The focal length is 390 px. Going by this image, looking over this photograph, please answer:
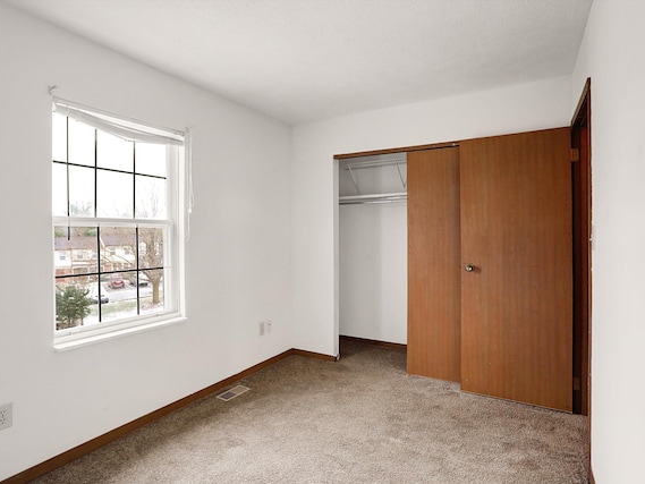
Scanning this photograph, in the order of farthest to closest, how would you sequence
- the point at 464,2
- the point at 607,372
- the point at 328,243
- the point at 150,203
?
1. the point at 328,243
2. the point at 150,203
3. the point at 464,2
4. the point at 607,372

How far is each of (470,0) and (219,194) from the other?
7.63 feet

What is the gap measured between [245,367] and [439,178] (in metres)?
2.53

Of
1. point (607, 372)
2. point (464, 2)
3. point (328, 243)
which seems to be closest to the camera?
point (607, 372)

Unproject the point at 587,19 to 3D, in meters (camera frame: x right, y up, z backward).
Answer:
(1.54, 1.29, -2.28)

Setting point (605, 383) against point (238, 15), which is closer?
point (605, 383)

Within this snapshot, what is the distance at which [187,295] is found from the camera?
10.2 ft

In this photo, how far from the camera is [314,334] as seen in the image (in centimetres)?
426

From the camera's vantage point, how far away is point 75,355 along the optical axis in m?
2.34

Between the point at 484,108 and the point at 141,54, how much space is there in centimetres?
273

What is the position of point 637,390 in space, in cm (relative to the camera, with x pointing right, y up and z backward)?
(99, -47, -124)

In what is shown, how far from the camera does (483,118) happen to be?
3.38m

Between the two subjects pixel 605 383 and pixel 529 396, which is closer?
pixel 605 383

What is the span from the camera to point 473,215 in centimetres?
327

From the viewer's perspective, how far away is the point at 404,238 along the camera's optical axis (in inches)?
179

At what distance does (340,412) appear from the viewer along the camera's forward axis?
116 inches

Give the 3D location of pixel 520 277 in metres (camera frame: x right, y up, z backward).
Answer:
(1.56, -0.28, -3.09)

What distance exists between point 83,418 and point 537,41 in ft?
12.2

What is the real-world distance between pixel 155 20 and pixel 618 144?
238 centimetres

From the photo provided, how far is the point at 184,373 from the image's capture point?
3.07 metres

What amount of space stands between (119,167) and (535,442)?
10.9 ft

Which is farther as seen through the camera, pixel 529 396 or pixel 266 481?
pixel 529 396

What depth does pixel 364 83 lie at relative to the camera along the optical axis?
3.20m
